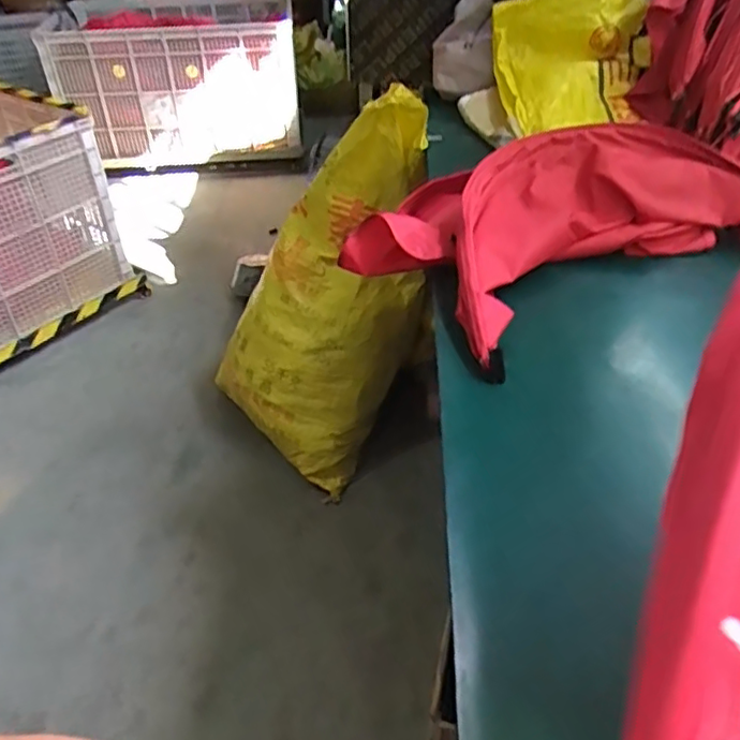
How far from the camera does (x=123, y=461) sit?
1650 millimetres

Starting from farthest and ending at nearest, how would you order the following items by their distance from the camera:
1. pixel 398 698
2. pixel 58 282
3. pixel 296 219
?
pixel 58 282 > pixel 296 219 > pixel 398 698

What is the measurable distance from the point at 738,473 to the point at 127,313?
212.2 centimetres

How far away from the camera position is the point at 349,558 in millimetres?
1443

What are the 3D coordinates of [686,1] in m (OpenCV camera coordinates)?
(0.550, -0.639, 1.143)

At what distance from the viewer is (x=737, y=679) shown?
0.801 ft

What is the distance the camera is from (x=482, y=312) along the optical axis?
0.744m

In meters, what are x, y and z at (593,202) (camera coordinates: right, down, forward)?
(0.310, -0.233, 0.913)

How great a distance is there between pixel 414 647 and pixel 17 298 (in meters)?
1.422

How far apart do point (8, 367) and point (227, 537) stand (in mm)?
902

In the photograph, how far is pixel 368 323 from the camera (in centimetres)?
142.8

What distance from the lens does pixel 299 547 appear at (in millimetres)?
1458

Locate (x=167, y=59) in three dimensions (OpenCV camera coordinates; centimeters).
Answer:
(-77.7, -119.3, 253.3)

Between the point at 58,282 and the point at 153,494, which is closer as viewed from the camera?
the point at 153,494

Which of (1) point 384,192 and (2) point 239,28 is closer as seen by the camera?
(1) point 384,192

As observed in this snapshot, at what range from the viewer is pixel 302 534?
1478 millimetres

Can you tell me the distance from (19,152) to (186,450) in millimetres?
890

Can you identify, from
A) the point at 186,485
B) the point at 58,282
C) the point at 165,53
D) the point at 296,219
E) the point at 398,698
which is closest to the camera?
the point at 398,698

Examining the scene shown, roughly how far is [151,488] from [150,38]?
1.837 meters

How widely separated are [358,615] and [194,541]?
0.419 m

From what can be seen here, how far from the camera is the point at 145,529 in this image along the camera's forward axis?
151.3cm

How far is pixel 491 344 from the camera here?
2.316 feet

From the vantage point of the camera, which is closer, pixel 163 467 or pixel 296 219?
pixel 296 219
